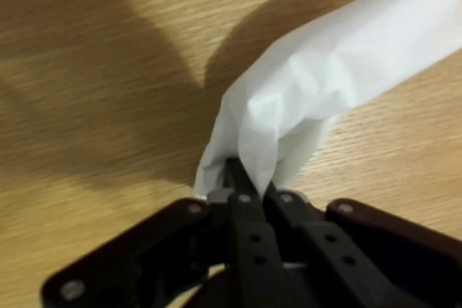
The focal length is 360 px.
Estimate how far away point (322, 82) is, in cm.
13.0
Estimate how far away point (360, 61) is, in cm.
12.8
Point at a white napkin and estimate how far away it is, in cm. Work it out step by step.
Pixel: (348, 55)
Edges: (287, 34), (347, 111)
Apparent size = √((347 - 287)² + (111 - 34)²) = 98 px
Actual size ≈ 3.6 cm
Distance = focal length × actual size / apparent size = 360 × 3.6 / 98 = 13.2 cm
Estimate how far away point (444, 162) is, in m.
0.18
